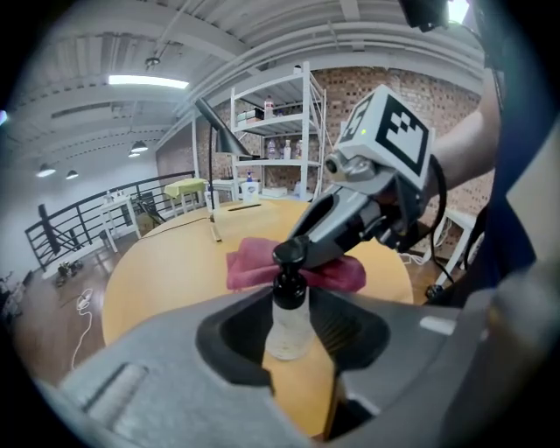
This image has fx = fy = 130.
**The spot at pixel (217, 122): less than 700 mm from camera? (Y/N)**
Y.

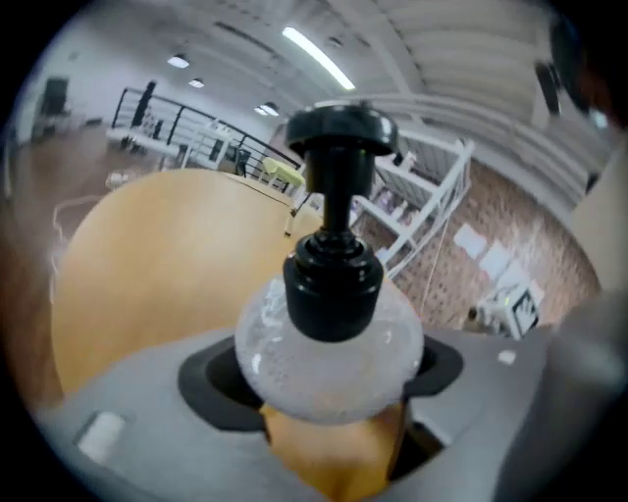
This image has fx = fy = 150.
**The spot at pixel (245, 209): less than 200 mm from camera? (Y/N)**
N.

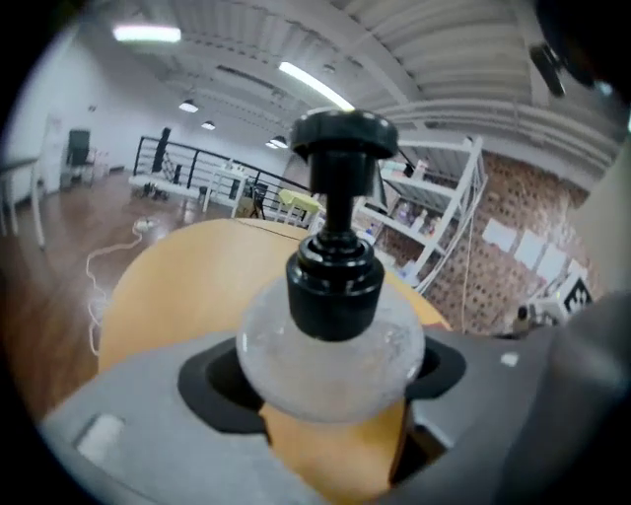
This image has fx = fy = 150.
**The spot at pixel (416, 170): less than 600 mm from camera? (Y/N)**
N.

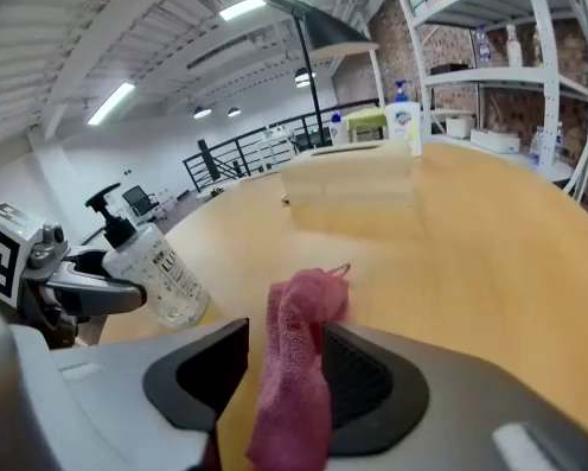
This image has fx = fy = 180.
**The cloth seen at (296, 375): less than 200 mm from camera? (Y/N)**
Y.

